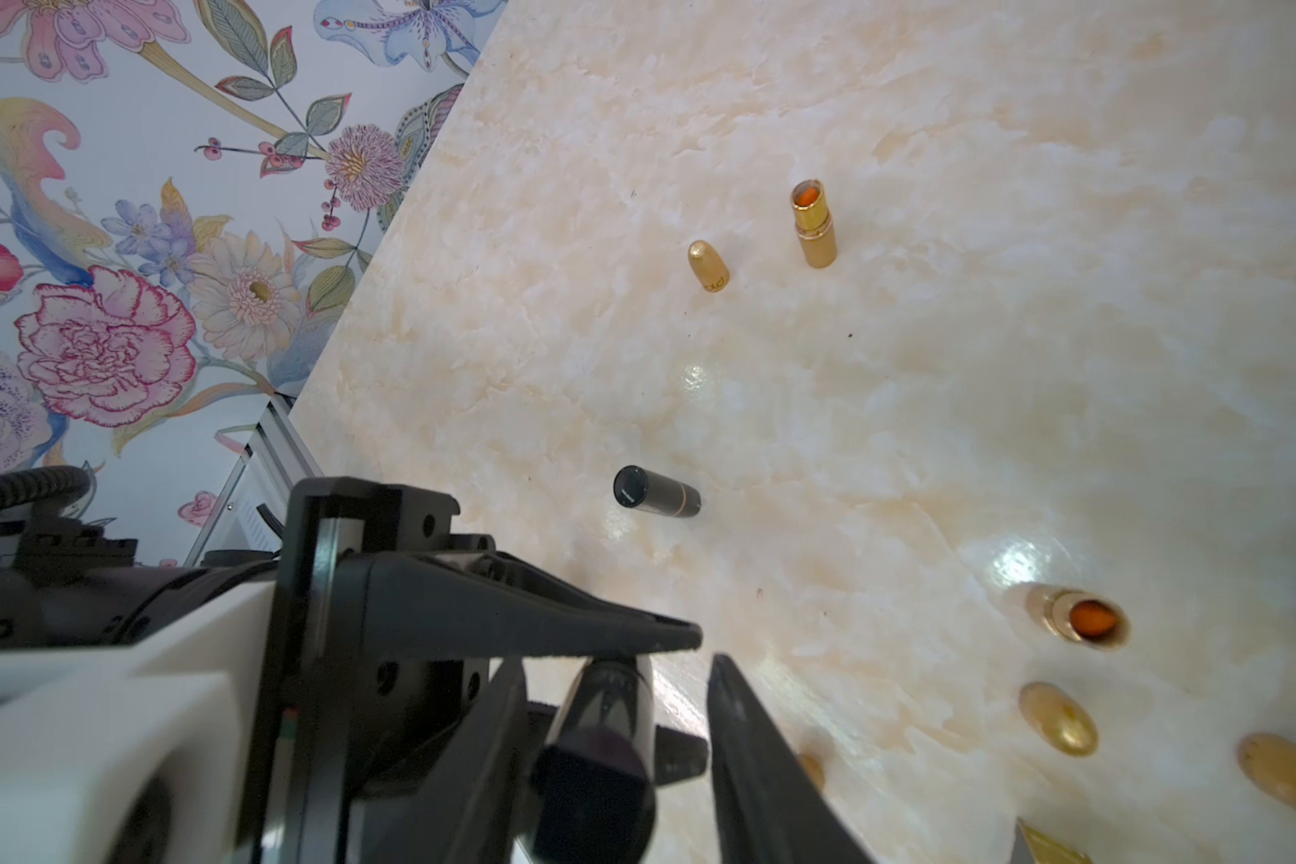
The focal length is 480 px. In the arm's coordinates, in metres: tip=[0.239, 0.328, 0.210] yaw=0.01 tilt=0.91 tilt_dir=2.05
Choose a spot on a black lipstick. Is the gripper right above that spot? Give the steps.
Black lipstick: at (604, 711)
Where the gripper would land: (652, 677)
Offset right in the picture ~ -0.001 m
Offset up in the picture ~ -0.003 m
Picture right, in the arm's axes = (cos(yaw), sin(yaw)) = (cos(0.01), sin(0.01)) = (1.000, 0.010)
Picture up, in the arm's axes = (-sin(yaw), cos(yaw)) = (-0.010, 1.000)
Move = offset right * picture right + offset up * picture up = -0.001 * (1.000, 0.010) + (-0.003) * (-0.010, 1.000) = (-0.001, -0.003) m
Target = tip + move = (0.239, 0.328) + (-0.001, -0.003) = (0.238, 0.325) m
Length of the move = sqrt((-0.001)**2 + (-0.003)**2) = 0.003 m
Lined up (within 0.02 m)? 0.003 < 0.02, so yes
